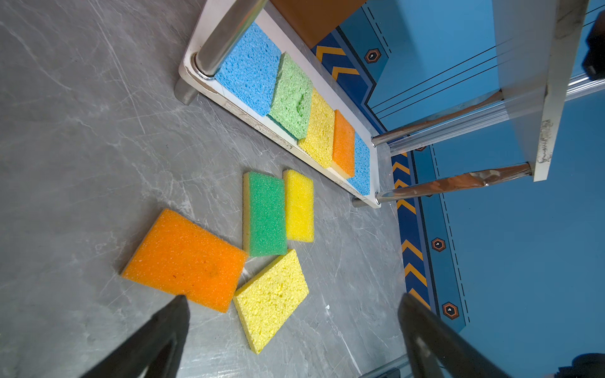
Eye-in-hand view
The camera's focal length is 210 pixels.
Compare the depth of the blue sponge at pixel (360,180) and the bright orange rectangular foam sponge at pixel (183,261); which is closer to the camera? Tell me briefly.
Looks like the bright orange rectangular foam sponge.
